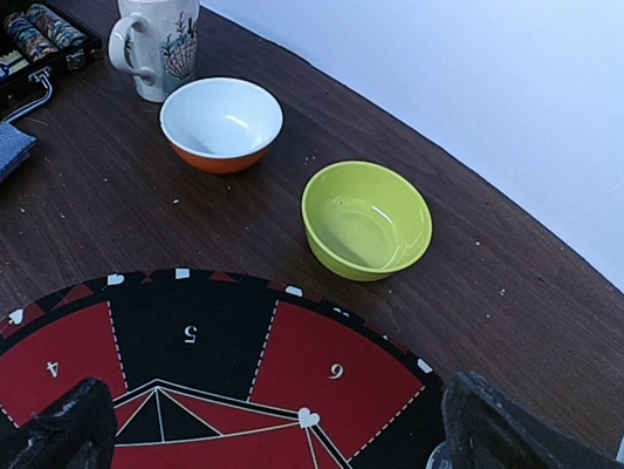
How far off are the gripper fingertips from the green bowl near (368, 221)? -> I'd put it at 28.7 centimetres.
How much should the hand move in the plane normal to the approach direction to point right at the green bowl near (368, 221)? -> The gripper should go 8.7 centimetres right and 8.3 centimetres down.
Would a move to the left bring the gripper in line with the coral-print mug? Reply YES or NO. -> YES
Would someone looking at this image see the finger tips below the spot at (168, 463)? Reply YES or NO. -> NO.
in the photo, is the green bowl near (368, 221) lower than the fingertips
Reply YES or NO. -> NO.
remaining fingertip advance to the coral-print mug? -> The coral-print mug is 35.2 centimetres ahead.
